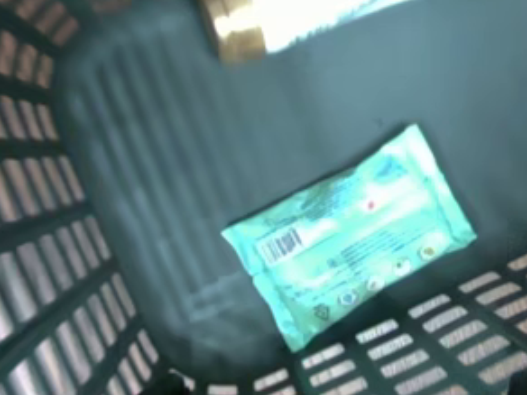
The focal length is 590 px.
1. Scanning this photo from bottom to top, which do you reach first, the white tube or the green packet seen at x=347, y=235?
The green packet.
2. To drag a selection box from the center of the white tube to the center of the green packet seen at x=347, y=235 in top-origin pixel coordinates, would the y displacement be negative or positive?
Positive.
